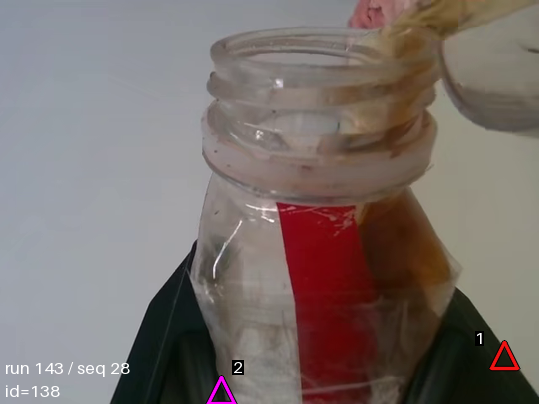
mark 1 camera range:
6.4 centimetres
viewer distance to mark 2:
6.5 centimetres
